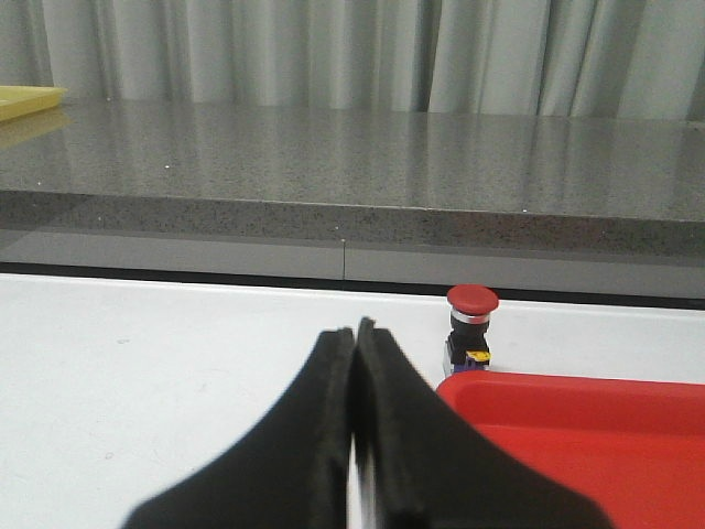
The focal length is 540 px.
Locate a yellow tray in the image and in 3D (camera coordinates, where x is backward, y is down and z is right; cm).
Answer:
(24, 101), at (-94.0, -23.8, -56.7)

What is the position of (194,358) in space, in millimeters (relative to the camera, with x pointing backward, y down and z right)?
(-459, 100, -135)

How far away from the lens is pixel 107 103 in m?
1.10

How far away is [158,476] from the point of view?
0.34 m

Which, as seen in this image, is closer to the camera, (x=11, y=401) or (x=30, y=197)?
(x=11, y=401)

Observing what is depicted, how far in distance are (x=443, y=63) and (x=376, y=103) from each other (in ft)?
0.52

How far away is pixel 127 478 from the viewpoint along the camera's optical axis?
1.114ft

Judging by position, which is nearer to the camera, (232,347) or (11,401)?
(11,401)

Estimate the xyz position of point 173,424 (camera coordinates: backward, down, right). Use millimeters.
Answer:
(-385, 131, -127)

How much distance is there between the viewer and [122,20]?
1.09m

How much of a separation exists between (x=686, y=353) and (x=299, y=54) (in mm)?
895

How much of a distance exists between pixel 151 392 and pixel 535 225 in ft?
1.23

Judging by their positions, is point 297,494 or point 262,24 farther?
point 262,24

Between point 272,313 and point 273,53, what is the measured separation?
718mm

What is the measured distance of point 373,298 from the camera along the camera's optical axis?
56.5 centimetres

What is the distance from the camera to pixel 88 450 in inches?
14.23

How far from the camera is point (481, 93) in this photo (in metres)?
1.11

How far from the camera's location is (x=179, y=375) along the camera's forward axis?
43.8cm
